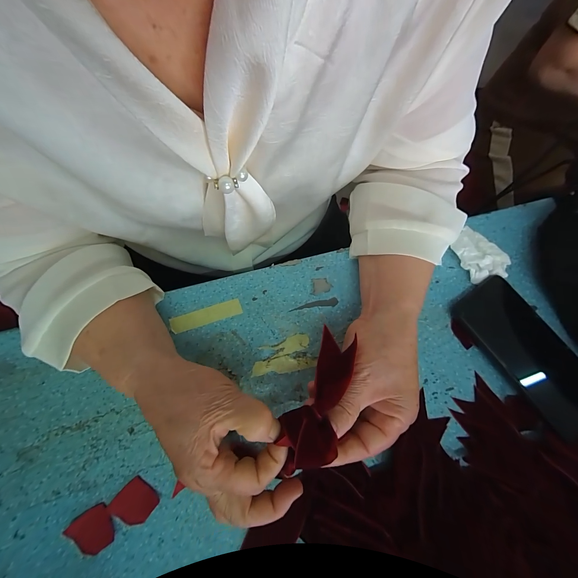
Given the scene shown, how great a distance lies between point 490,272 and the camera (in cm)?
28.8

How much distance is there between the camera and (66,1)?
0.09 metres

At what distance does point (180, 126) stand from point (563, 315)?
409 millimetres

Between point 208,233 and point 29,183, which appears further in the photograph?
point 208,233

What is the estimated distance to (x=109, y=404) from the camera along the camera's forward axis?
250 mm

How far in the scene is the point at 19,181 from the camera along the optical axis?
16.3cm

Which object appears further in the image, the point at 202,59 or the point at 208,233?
the point at 208,233

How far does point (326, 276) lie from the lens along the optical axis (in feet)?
0.96

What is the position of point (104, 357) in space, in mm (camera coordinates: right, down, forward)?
(-143, 53, 195)

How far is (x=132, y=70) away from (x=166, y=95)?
1.6cm

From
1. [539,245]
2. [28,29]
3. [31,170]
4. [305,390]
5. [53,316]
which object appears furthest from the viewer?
[539,245]

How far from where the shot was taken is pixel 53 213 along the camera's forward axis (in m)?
0.19

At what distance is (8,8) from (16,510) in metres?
0.36

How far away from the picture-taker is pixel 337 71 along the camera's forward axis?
15.7 centimetres

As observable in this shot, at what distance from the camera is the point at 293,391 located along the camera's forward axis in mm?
261

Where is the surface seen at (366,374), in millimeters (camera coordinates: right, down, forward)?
(58, 64, 191)

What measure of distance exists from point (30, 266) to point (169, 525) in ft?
0.84

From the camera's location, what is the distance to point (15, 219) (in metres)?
0.18

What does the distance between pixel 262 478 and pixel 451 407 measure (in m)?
0.21

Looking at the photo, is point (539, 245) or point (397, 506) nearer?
point (397, 506)

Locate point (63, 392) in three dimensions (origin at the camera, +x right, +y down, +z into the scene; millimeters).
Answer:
(-224, 103, 251)

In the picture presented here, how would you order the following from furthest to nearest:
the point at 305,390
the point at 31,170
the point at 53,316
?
the point at 305,390 > the point at 53,316 > the point at 31,170

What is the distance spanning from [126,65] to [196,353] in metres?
0.23
